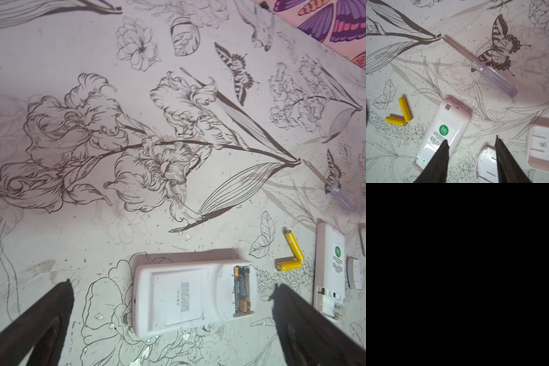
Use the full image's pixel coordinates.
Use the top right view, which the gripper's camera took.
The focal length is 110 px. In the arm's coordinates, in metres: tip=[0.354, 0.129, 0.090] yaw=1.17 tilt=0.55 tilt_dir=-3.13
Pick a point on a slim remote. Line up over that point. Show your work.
Slim remote: pixel (443, 132)
Where the gripper would land: (482, 119)
Offset right in the picture: about -0.058 m
Offset up in the picture: about -0.016 m
Picture right, in the arm's axes = (cos(yaw), sin(yaw)) = (cos(1.17), sin(1.17)) = (0.390, 0.921)
Picture up, in the arm's axes = (-sin(yaw), cos(yaw)) = (-0.921, 0.390)
Move = offset right * picture right + offset up * picture up = -0.058 * (0.390, 0.921) + (-0.016) * (-0.921, 0.390) = (-0.008, -0.060) m
Goal = tip + move = (0.354, 0.129) + (-0.008, -0.060) = (0.346, 0.069) m
Length of the move = sqrt((-0.008)^2 + (-0.060)^2) = 0.061 m
Already lined up (within 0.02 m)? 0.061 >= 0.02, so no
